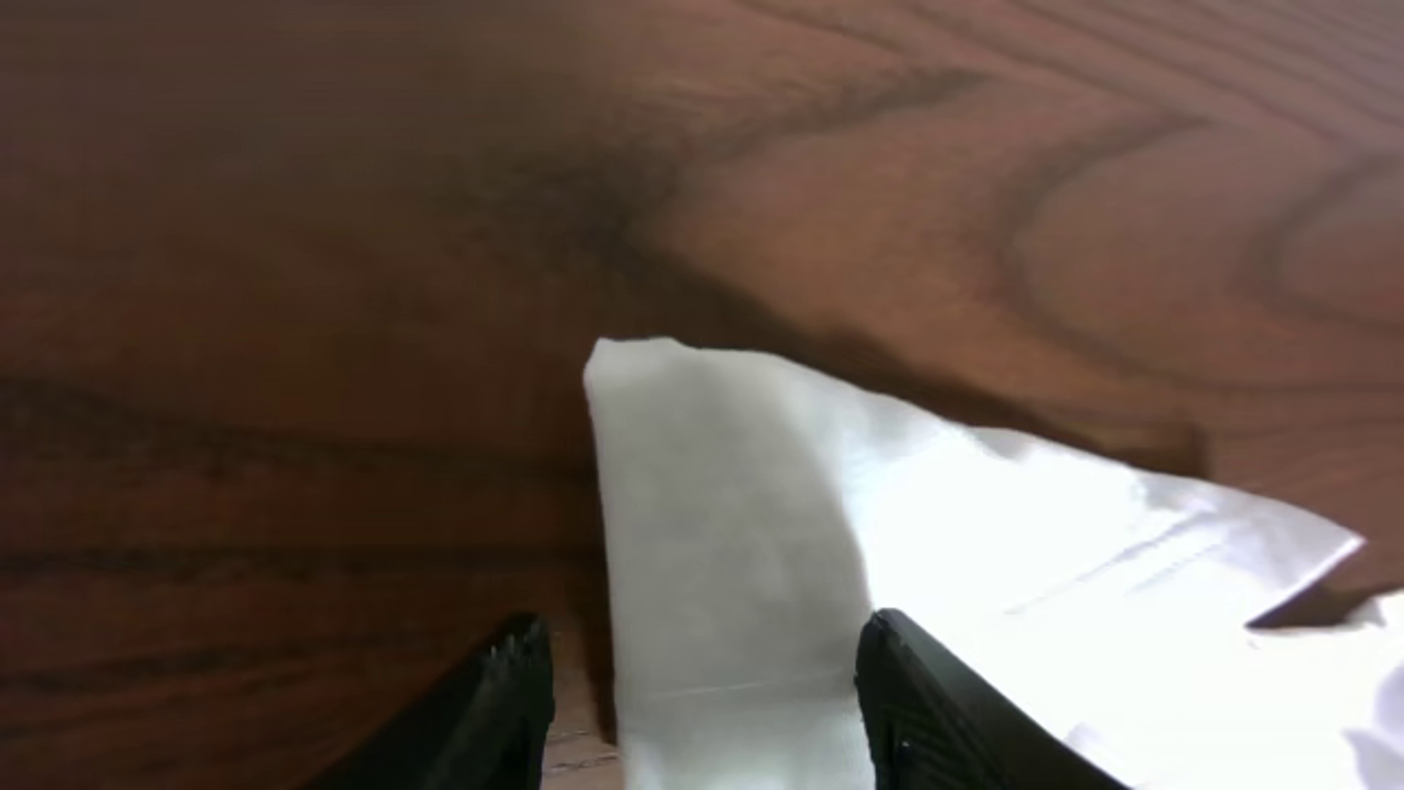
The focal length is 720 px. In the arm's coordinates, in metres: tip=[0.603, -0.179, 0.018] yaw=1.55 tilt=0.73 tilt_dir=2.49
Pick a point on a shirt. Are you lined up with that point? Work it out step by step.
Shirt: pixel (725, 505)
Where the gripper would land if lowered straight down: (639, 620)
Error right in the picture ~ 0.014 m
Error up in the picture ~ 0.018 m
Picture right, in the arm's axes = (cos(yaw), sin(yaw)) = (cos(1.55), sin(1.55)) = (0.021, 1.000)
Picture up, in the arm's axes = (-sin(yaw), cos(yaw)) = (-1.000, 0.021)
Move = error right * picture right + error up * picture up = 0.014 * (0.021, 1.000) + 0.018 * (-1.000, 0.021) = (-0.018, 0.014) m
New position = tip + move = (0.603, -0.179) + (-0.018, 0.014) = (0.585, -0.165) m
Length of the move = sqrt((-0.018)**2 + 0.014**2) = 0.023 m
Lined up (within 0.02 m)? 0.023 >= 0.02, so no
